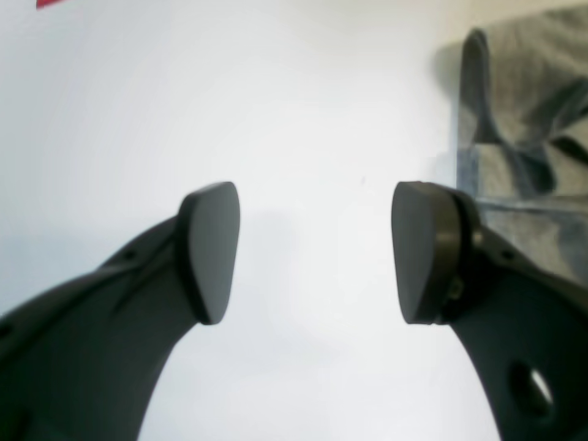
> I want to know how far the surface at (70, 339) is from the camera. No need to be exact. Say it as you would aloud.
Two inches
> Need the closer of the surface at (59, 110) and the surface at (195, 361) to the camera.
The surface at (195, 361)
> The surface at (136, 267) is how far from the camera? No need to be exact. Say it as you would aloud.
Three inches
